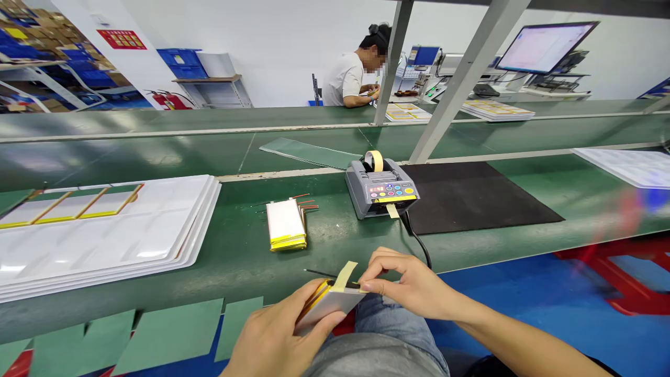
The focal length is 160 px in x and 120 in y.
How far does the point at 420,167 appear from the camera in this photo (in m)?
0.605

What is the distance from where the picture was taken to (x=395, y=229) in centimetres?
40.5

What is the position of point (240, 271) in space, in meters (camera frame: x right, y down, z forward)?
(-0.201, 0.220, 0.324)

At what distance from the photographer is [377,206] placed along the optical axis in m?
0.347

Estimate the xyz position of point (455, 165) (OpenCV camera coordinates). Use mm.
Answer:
(425, -110, 619)

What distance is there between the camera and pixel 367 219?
0.418 metres

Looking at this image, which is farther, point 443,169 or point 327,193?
point 443,169

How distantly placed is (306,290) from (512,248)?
481 mm

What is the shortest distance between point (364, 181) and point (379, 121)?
713mm

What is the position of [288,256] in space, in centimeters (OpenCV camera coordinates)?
(-11.4, 19.5, 34.8)

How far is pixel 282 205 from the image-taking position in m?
0.366

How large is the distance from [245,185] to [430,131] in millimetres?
599

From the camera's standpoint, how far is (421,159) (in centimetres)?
58.6

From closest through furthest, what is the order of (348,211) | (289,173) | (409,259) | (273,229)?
(409,259) → (273,229) → (348,211) → (289,173)

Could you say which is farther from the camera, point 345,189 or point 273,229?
point 345,189

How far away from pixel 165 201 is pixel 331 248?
0.424 metres

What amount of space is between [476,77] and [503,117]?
1024mm

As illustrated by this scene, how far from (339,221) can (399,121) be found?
2.903ft

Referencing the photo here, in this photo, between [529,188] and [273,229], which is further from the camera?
[529,188]

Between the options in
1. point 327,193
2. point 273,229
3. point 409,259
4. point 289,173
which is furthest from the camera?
point 289,173

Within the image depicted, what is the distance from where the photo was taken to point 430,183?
52.5 cm

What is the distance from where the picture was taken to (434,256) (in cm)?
35.4

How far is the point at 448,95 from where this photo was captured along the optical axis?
0.398 meters
